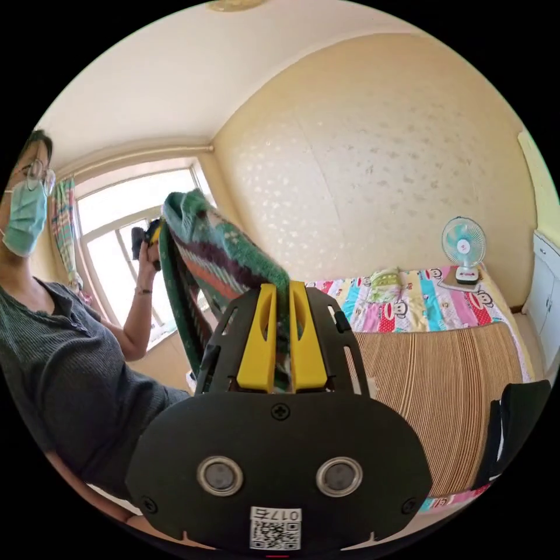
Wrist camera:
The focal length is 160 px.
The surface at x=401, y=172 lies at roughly 89.4 cm from the camera.
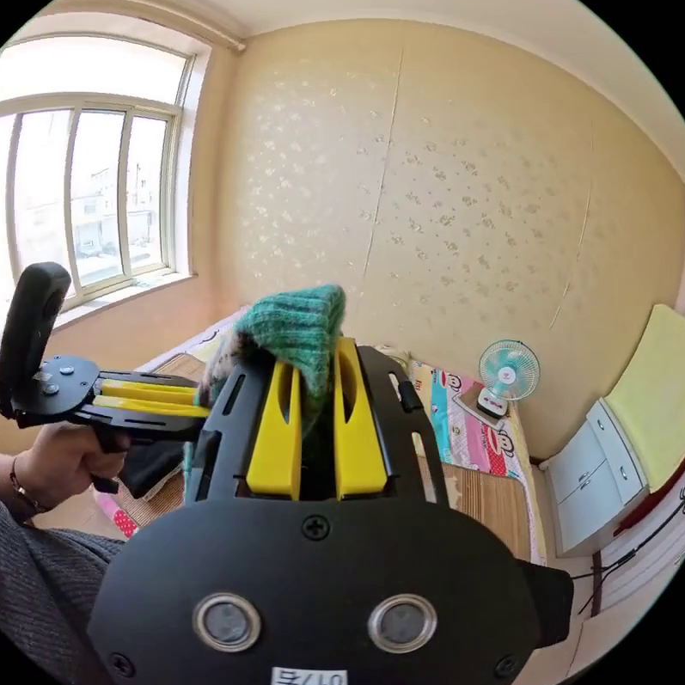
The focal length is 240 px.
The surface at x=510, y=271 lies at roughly 125.6 cm from the camera.
